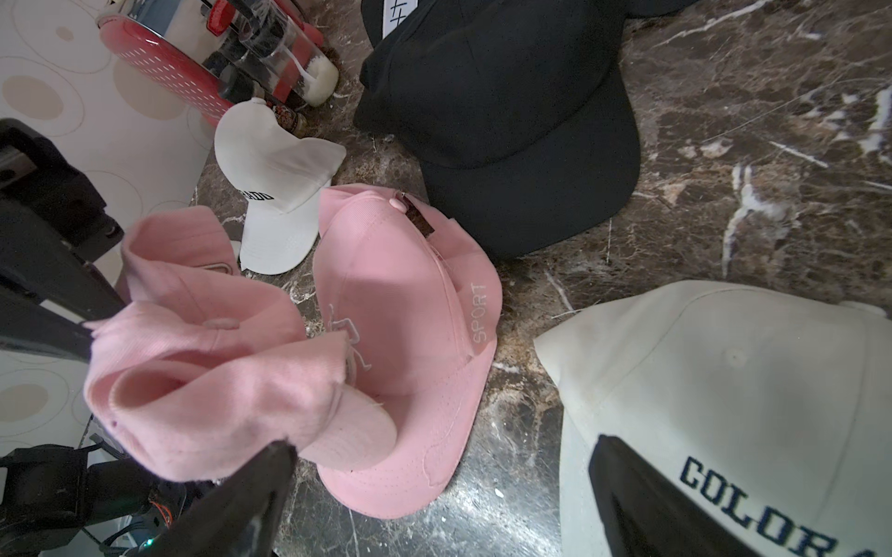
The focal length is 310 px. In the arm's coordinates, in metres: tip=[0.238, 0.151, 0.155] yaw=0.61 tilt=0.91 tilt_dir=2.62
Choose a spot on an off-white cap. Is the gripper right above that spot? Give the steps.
Off-white cap: pixel (277, 167)
Going straight down, the gripper lands at: (544, 421)
Gap right in the image ≈ -0.246 m
Gap up in the image ≈ 0.228 m
Image right, in the arm's axes = (cos(yaw), sin(yaw)) = (cos(0.61), sin(0.61)) = (0.820, 0.573)
Image up, in the arm's axes = (-sin(yaw), cos(yaw)) = (-0.573, 0.820)
Move = gap right × image right + gap up × image up = -0.246 × (0.820, 0.573) + 0.228 × (-0.573, 0.820) = (-0.332, 0.046) m
New position = tip + move = (0.238, 0.151) + (-0.332, 0.046) = (-0.094, 0.197) m
Distance to move = √((-0.332)² + 0.046²) = 0.335 m
Lined up (within 0.02 m)? 0.335 ≥ 0.02, so no
